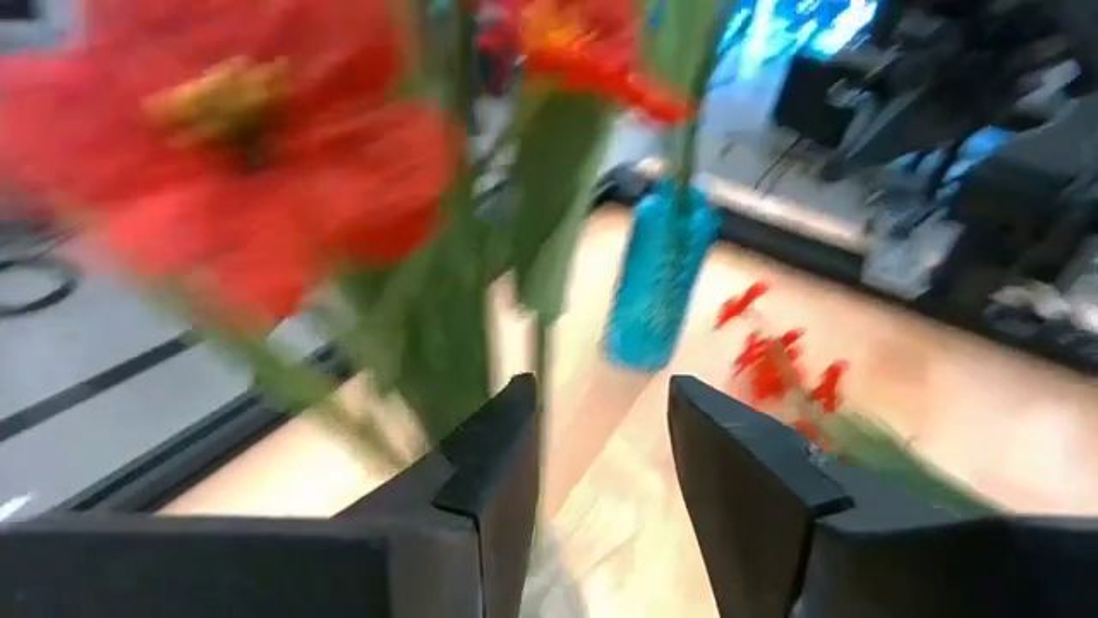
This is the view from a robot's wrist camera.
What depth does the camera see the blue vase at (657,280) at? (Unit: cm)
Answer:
36.2 centimeters
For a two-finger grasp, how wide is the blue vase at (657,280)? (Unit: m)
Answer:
0.048 meters
